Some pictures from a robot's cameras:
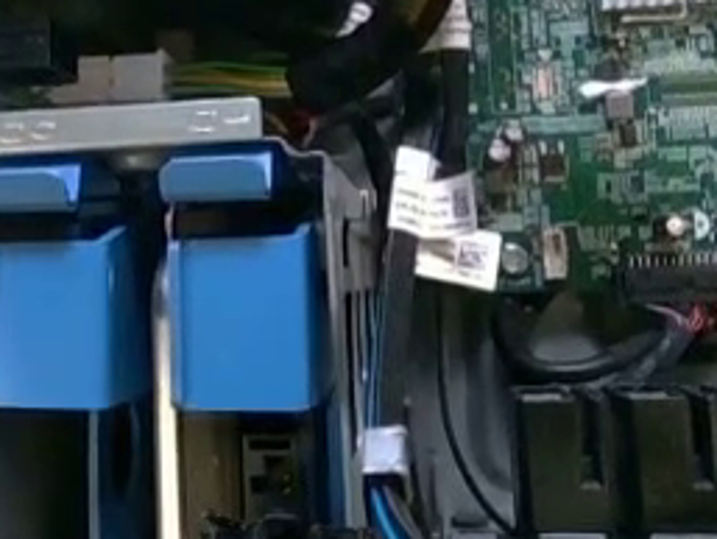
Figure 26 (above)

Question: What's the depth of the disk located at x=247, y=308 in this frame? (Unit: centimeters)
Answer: 17.0cm.

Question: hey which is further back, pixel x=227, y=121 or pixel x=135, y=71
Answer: Pixel x=135, y=71.

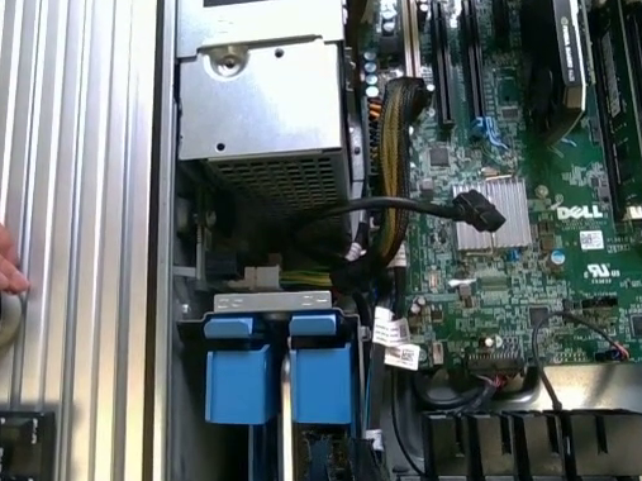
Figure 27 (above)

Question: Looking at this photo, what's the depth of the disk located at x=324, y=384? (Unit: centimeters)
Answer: 17.6cm.

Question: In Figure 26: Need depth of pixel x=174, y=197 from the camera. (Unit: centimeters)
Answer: 16.5cm.

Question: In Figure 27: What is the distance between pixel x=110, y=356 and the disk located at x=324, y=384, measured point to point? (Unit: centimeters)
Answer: 23.2cm.

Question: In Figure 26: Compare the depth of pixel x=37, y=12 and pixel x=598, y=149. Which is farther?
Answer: Pixel x=598, y=149.

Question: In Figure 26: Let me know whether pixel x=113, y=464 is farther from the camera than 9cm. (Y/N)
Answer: Y.

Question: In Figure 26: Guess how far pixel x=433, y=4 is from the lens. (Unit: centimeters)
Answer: 23.5cm.

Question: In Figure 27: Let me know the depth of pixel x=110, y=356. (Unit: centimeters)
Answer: 34.7cm.

